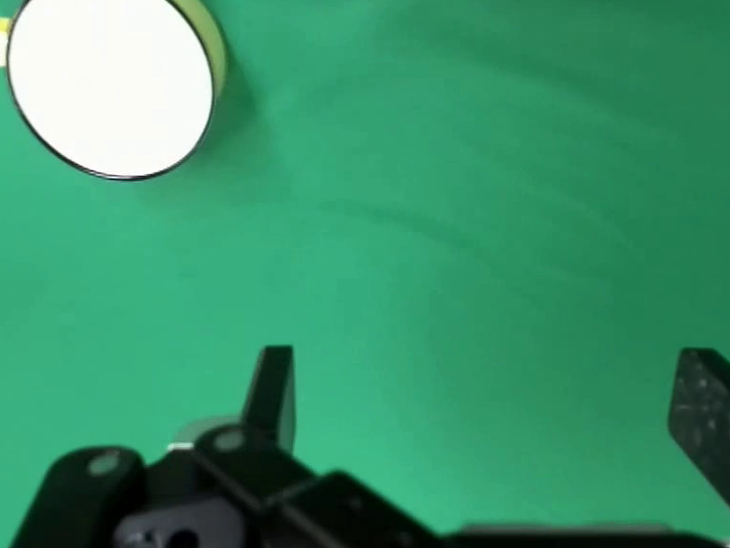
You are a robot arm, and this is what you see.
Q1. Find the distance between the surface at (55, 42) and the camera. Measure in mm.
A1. approximately 326 millimeters

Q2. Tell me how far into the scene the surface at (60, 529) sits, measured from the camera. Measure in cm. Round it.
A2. approximately 9 centimeters

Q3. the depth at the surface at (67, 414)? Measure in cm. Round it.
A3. approximately 50 centimeters

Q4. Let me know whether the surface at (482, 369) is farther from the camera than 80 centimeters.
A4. no

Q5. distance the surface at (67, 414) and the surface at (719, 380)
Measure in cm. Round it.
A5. approximately 47 centimeters

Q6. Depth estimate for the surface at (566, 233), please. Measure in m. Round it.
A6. approximately 0.47 meters

